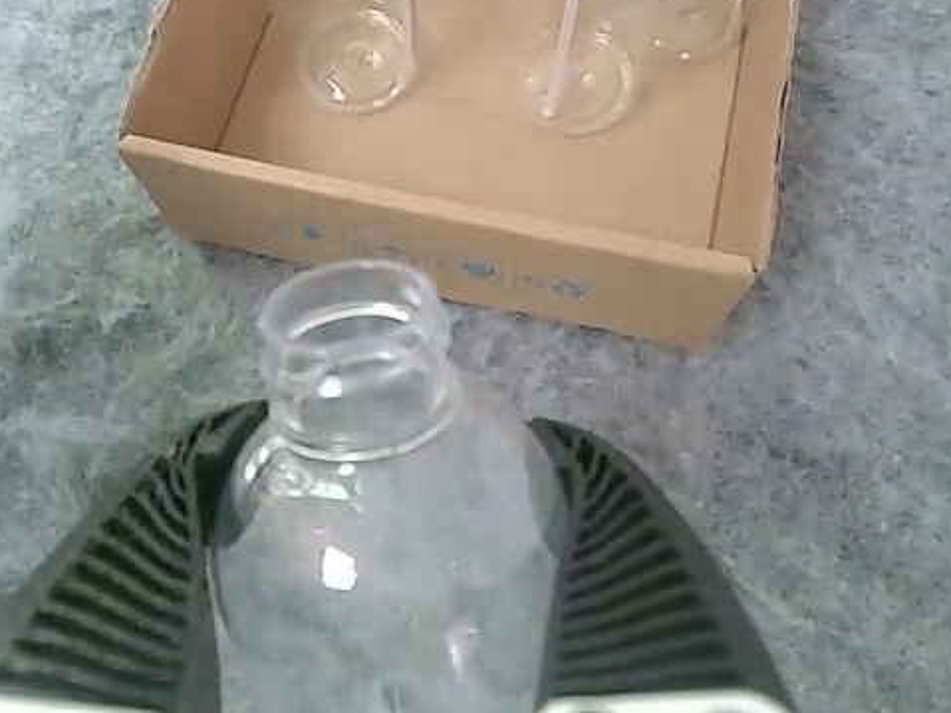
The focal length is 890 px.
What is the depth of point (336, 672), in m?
0.111
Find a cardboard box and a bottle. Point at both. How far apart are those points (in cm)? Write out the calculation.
Cardboard box: pixel (685, 163), depth ~ 27.3 cm
Bottle: pixel (390, 517), depth ~ 11.0 cm
Gap in the image plane ~ 10.7 cm
Depth gap = 27.3 - 11.0 = 16.3 cm
Total distance = sqrt(gap in the image plane**2 + depth gap**2) = sqrt(10.7**2 + 16.3**2) = 19.5 cm
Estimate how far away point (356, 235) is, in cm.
23.5
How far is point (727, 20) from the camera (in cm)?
28.6
